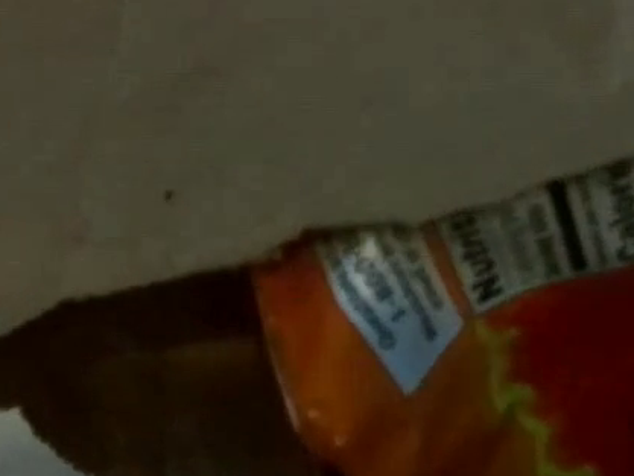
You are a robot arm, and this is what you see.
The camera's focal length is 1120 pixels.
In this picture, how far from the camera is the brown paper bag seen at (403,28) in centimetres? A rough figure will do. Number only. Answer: 15
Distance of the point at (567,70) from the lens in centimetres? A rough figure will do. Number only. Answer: 14
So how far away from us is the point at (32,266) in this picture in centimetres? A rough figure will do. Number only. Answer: 15
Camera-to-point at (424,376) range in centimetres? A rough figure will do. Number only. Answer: 14
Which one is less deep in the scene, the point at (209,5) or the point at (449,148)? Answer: point at (449,148)
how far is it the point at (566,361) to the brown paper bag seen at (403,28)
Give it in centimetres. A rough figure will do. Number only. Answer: 5
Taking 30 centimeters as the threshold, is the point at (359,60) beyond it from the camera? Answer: No
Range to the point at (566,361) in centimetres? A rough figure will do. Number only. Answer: 15
